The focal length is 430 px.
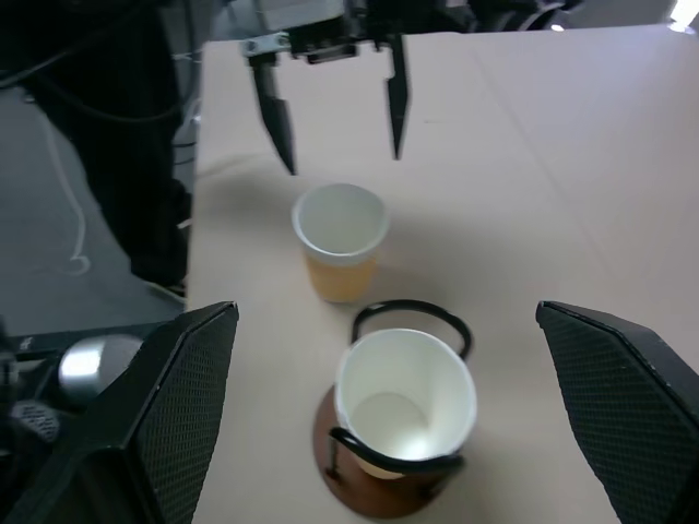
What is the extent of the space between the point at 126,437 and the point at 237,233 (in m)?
0.378

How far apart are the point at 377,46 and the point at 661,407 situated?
0.269 metres

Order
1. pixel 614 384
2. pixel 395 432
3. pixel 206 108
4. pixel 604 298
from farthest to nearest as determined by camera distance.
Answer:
1. pixel 206 108
2. pixel 604 298
3. pixel 395 432
4. pixel 614 384

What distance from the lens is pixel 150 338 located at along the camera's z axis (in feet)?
0.255

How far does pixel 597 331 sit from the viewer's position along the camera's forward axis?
8.0 cm

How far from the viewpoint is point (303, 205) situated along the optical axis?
336 mm

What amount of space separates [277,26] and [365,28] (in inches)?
2.54

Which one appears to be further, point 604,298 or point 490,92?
point 490,92

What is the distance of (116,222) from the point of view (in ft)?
3.167

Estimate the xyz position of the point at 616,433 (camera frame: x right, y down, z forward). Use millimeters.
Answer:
(47, 30, 74)

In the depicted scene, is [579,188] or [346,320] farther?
[579,188]

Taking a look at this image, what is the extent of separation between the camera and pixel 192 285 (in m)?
0.387

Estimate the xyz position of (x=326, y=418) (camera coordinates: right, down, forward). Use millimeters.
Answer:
(-13, 115, 316)

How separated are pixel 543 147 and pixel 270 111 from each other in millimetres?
366

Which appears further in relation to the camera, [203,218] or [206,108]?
[206,108]

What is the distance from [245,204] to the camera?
445 millimetres

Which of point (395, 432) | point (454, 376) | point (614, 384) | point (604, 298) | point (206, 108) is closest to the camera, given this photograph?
point (614, 384)

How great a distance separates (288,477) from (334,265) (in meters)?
0.153

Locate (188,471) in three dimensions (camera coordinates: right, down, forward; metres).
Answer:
(-0.026, 0.035, 0.071)

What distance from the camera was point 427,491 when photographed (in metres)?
0.287

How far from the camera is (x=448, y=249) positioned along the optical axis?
41.3 cm

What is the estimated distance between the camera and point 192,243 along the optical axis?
41.6cm

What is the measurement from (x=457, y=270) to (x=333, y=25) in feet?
0.764
